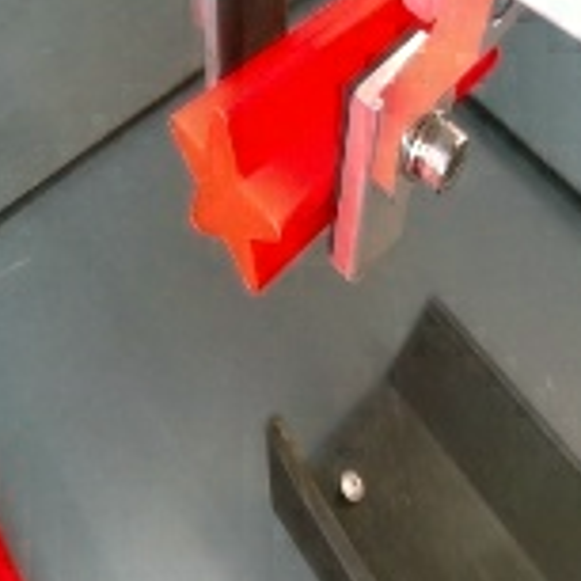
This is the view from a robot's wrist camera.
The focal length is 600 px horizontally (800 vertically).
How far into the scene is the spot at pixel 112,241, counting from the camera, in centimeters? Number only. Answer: 35.2
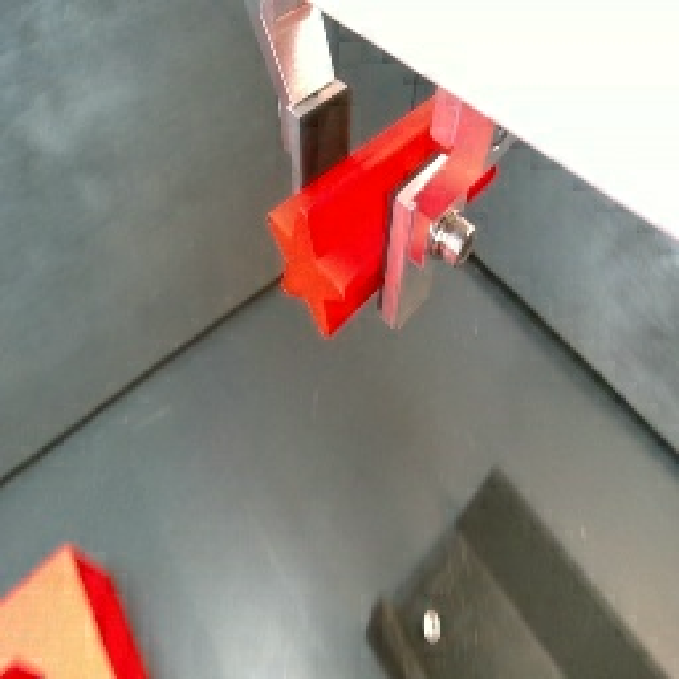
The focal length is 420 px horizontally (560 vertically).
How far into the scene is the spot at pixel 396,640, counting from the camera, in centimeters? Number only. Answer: 18.8
